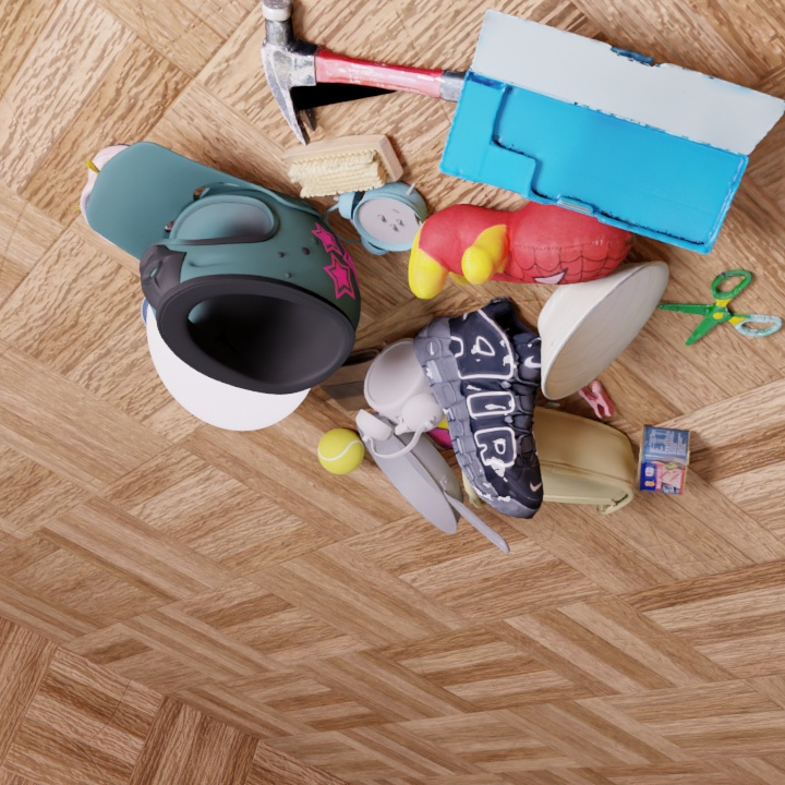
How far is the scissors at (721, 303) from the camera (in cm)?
103.4
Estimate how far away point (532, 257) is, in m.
0.90
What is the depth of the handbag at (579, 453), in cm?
125.9
